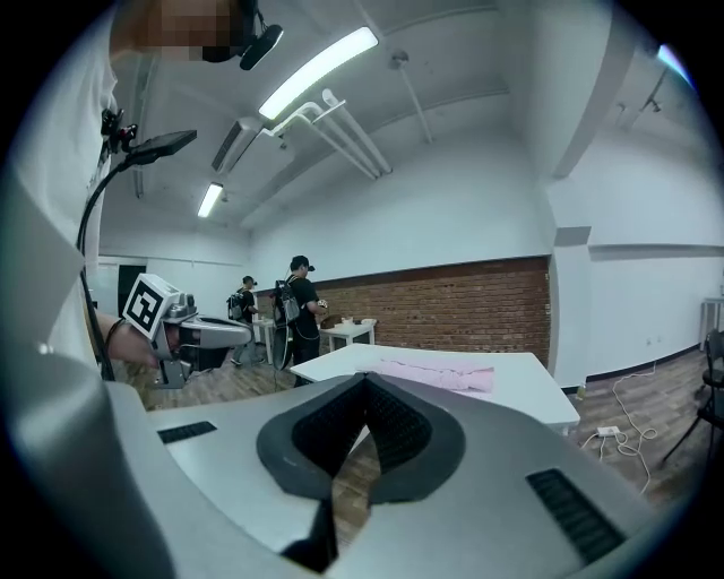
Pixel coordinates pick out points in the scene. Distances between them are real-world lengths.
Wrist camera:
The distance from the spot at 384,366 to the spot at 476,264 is 1.54 meters.
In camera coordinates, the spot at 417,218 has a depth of 1.84 meters.
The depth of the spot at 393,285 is 2.15 meters.
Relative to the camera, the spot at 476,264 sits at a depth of 1.64 meters.
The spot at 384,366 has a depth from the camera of 0.81 meters.
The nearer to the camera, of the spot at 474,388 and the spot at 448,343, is the spot at 474,388.
